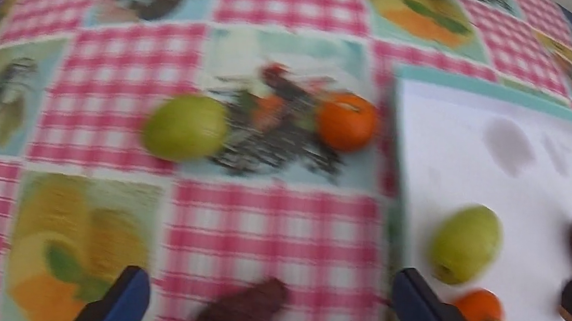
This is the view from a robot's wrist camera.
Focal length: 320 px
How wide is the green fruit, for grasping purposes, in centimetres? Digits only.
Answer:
3.5
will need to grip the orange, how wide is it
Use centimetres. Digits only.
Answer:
3.6
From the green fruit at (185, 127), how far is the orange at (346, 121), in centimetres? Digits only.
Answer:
8.5
